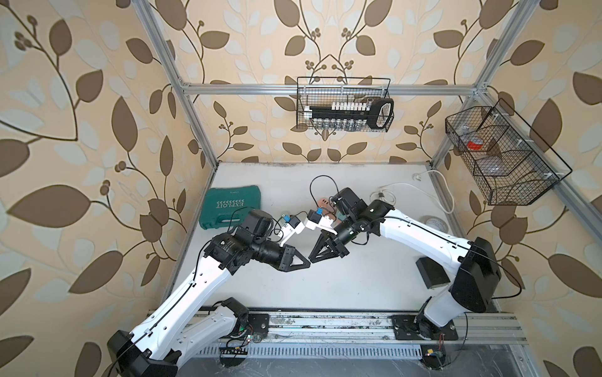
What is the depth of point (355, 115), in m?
0.848
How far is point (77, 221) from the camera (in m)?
0.548
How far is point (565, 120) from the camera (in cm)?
63.2
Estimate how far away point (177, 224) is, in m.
0.959
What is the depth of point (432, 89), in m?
0.926
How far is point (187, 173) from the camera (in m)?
1.030
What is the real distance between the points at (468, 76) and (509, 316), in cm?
88.0
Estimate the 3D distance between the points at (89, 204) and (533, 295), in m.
1.280
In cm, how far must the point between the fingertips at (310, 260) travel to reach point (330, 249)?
6.5
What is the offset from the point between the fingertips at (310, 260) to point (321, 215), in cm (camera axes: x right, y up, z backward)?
2.8, 13.1, 2.4
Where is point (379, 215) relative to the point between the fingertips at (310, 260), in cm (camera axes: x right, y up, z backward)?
16.9, 13.8, 9.4
